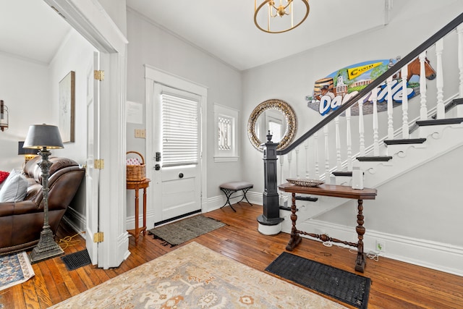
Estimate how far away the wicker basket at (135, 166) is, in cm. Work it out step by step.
Endpoints: (135, 151), (136, 181)
Physical span ≈ 35.1 cm
Span in the image = √((136 − 135)² + (181 − 151)²) = 30 px
Focal length ≈ 190 px
Depth = focal length × physical span ÷ span in the image = 190 × 35.1 ÷ 30 = 222.3 cm
